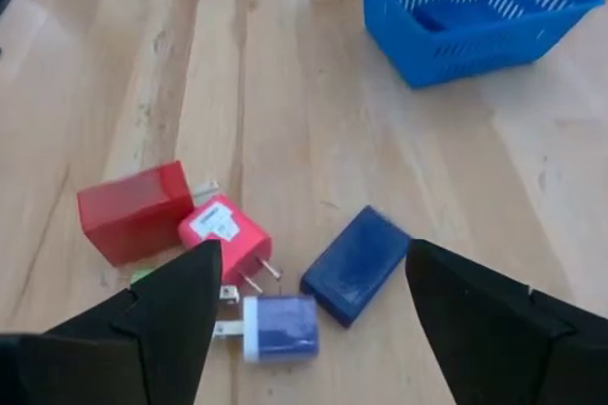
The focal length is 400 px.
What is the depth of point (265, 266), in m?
0.219
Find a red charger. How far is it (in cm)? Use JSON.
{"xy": [217, 221], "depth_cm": 20.2}
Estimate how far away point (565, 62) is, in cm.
33.3
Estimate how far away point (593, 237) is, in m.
0.239
